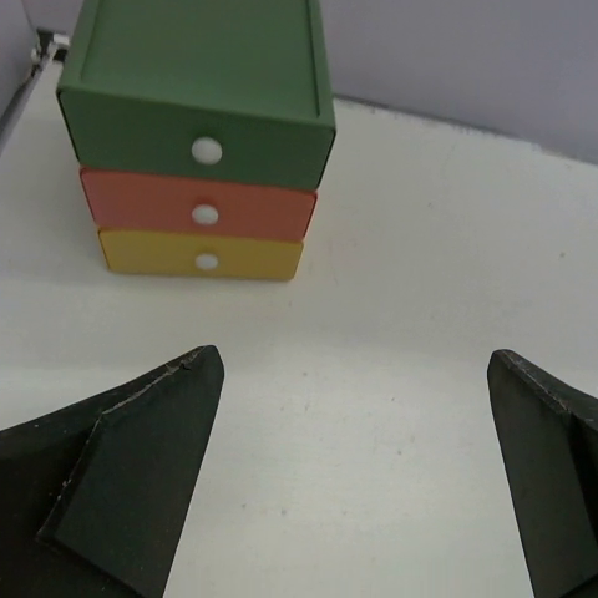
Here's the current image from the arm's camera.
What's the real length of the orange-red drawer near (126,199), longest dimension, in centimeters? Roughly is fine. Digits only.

18

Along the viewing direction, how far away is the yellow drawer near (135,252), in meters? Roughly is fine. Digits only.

0.46

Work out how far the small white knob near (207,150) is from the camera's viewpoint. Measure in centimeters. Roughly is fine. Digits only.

36

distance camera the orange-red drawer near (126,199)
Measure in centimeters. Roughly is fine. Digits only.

40

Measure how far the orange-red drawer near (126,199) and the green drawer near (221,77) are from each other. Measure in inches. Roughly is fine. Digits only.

5

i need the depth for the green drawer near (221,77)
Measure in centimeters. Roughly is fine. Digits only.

36

